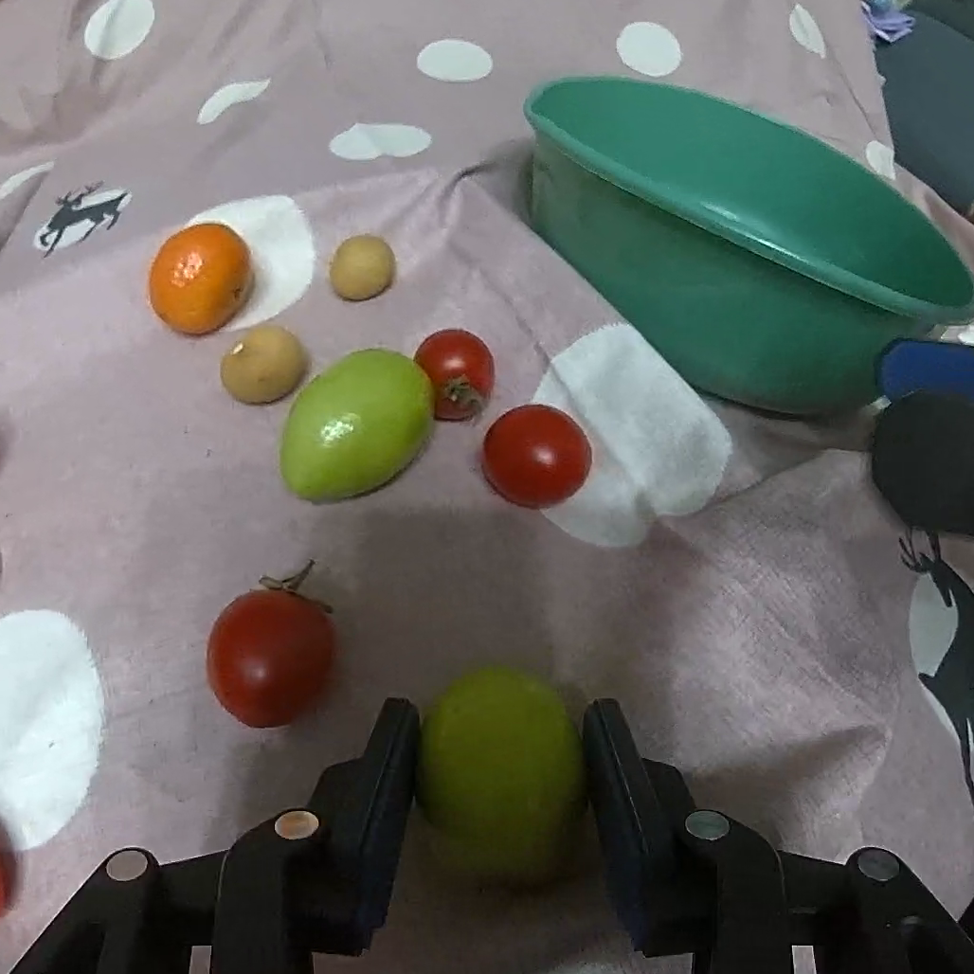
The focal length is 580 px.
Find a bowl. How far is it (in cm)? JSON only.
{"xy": [747, 230], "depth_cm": 13.0}
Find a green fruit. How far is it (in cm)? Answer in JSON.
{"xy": [500, 775], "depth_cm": 9.8}
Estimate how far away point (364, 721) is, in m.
0.13
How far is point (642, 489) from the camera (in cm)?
16.2
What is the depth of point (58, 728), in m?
0.12
